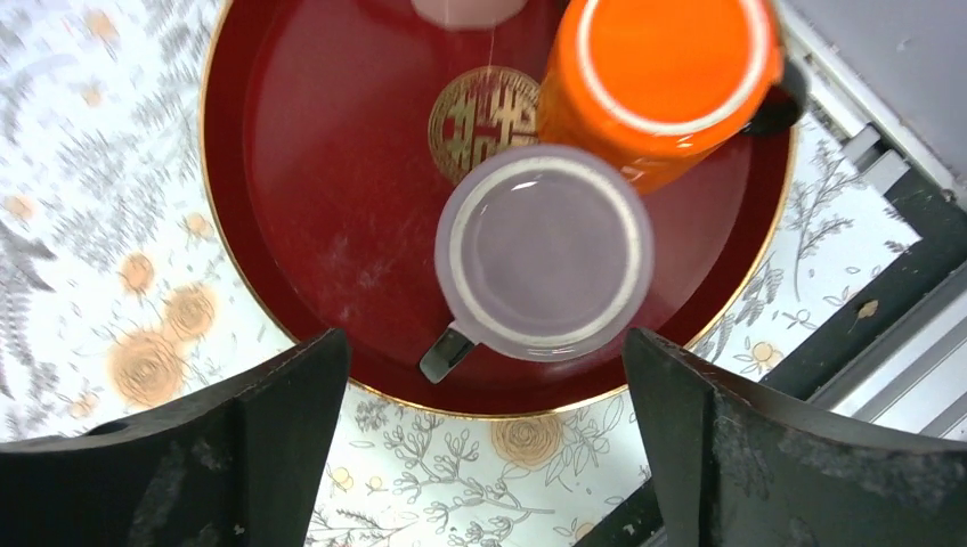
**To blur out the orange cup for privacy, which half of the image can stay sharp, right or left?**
Left.

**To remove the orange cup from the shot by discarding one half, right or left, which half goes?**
Right.

